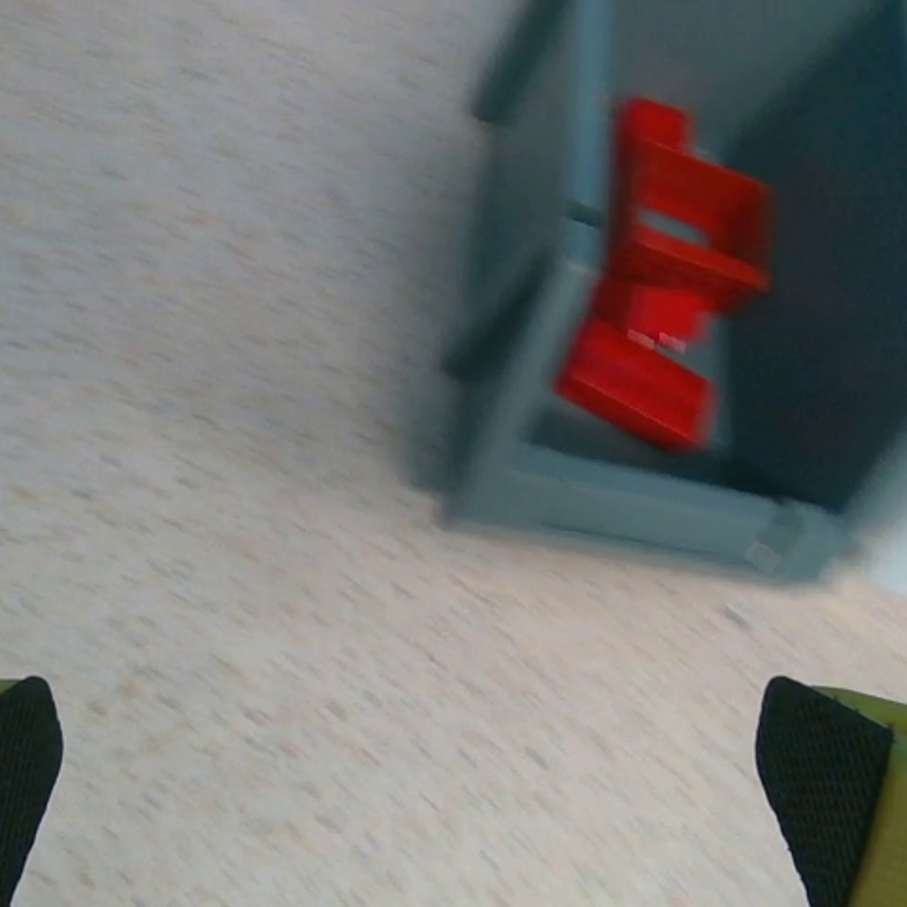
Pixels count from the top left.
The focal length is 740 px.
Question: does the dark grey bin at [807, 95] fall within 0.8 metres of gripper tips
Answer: yes

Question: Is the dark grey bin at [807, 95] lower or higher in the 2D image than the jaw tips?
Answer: higher

